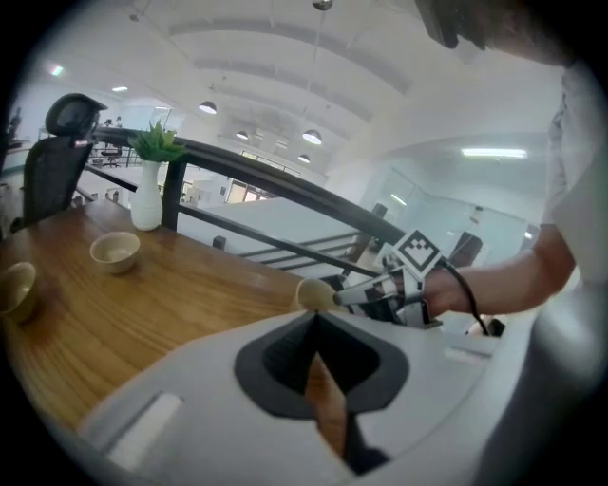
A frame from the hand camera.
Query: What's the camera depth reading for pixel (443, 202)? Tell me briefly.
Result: Pixel (443, 202) has a depth from the camera of 2.8 m.
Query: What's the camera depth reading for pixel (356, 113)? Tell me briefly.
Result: Pixel (356, 113) has a depth from the camera of 3.2 m.
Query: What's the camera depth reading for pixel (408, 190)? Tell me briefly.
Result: Pixel (408, 190) has a depth from the camera of 3.3 m.
